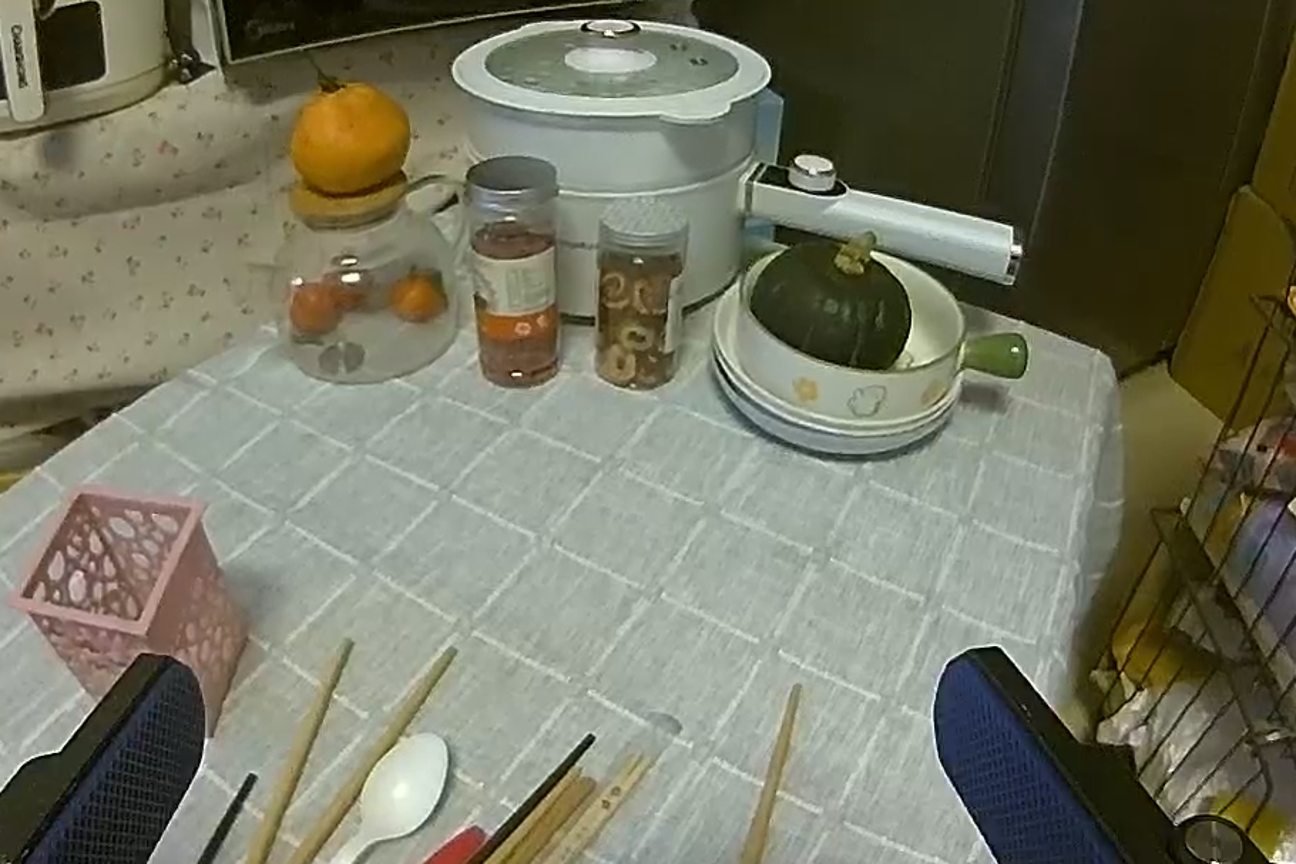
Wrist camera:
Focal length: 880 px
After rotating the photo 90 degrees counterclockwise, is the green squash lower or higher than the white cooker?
Higher.
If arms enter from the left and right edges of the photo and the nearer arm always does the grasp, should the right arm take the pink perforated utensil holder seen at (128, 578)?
No.
